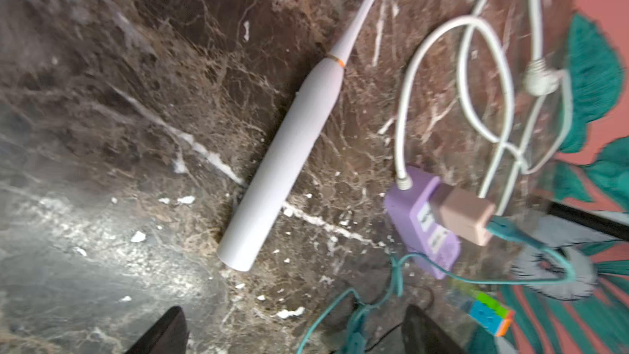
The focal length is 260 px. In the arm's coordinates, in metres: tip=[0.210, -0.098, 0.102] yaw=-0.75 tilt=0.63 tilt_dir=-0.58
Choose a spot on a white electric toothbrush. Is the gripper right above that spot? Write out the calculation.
White electric toothbrush: pixel (256, 214)
Spot straight below the gripper: (207, 210)
Error right in the picture ≈ 0.023 m
Error up in the picture ≈ 0.001 m
Picture right, in the arm's axes = (cos(yaw), sin(yaw)) = (cos(-0.75), sin(-0.75)) = (0.732, -0.682)
Picture up, in the arm's axes = (-sin(yaw), cos(yaw)) = (0.682, 0.732)
Move = error right × picture right + error up × picture up = 0.023 × (0.732, -0.682) + 0.001 × (0.682, 0.732) = (0.018, -0.015) m
New position = tip + move = (0.210, -0.098) + (0.018, -0.015) = (0.228, -0.113) m
Distance to move = √(0.018² + (-0.015)²) = 0.023 m
Lined up (within 0.02 m)? 0.023 ≥ 0.02, so no
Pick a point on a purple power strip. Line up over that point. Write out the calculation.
Purple power strip: pixel (429, 239)
Spot straight below the gripper: (207, 210)
Error right in the picture ≈ 0.216 m
Error up in the picture ≈ -0.087 m
Picture right, in the arm's axes = (cos(yaw), sin(yaw)) = (cos(-0.75), sin(-0.75)) = (0.732, -0.682)
Picture up, in the arm's axes = (-sin(yaw), cos(yaw)) = (0.682, 0.732)
Move = error right × picture right + error up × picture up = 0.216 × (0.732, -0.682) + (-0.087) × (0.682, 0.732) = (0.099, -0.211) m
New position = tip + move = (0.210, -0.098) + (0.099, -0.211) = (0.309, -0.309) m
Distance to move = √(0.099² + (-0.211)²) = 0.233 m
Lined up already (within 0.02 m)? 0.233 ≥ 0.02, so no
